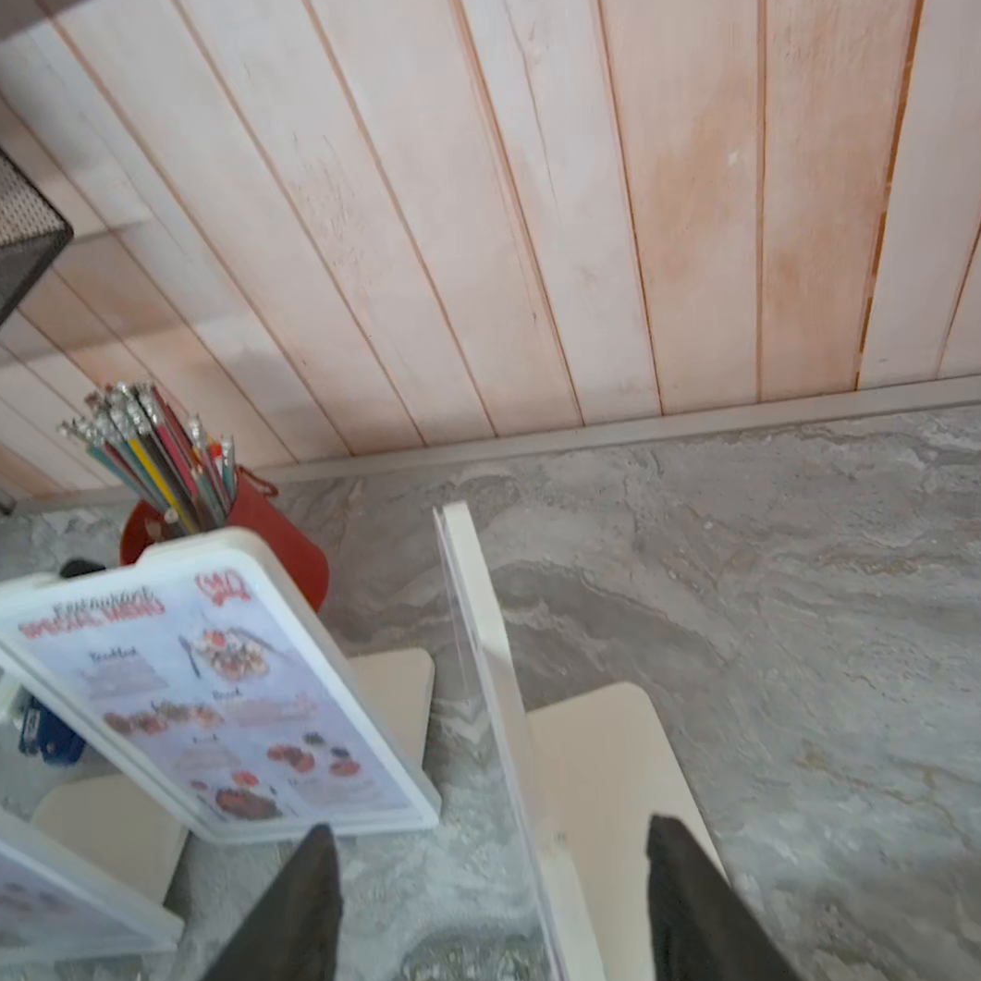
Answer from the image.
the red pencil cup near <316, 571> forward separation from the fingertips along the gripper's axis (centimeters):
35.1
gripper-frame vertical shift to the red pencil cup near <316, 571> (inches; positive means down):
6.8
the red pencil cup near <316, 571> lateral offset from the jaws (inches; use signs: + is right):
-5.8
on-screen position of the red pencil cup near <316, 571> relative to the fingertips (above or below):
above
